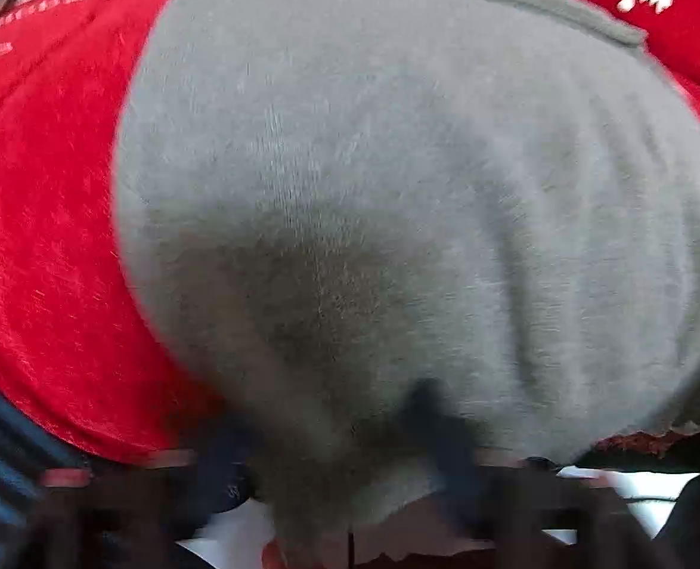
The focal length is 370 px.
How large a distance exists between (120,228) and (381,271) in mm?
85

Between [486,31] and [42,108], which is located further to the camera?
[486,31]

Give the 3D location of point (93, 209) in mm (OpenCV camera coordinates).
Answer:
(-90, -27, 106)

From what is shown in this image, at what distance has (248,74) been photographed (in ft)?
0.392

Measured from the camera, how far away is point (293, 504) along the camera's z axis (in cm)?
9.8

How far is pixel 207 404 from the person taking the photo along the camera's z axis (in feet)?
0.325

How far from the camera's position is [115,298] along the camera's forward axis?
0.101m

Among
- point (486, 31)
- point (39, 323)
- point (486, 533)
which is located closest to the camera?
point (486, 533)

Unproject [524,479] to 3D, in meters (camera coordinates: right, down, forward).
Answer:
(0.039, 0.043, 0.067)

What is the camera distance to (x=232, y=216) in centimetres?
10.5

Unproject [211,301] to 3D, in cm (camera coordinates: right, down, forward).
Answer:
(-4.0, 0.5, 10.2)

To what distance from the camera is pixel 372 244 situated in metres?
0.106

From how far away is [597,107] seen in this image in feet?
0.478

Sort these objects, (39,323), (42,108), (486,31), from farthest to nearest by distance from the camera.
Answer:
(486,31), (42,108), (39,323)

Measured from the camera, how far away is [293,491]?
0.099 metres

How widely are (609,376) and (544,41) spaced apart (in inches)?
7.80

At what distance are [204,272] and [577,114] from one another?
6.89 inches

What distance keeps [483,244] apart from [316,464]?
84 mm

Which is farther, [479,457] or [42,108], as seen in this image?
[42,108]

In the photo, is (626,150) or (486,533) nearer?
(486,533)

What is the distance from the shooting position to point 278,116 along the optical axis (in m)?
0.115

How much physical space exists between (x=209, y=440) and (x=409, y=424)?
0.056 m

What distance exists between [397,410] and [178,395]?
6.5 cm
